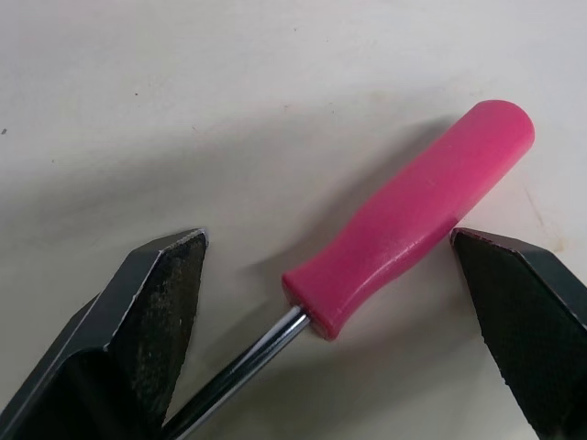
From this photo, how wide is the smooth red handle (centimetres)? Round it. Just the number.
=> 2
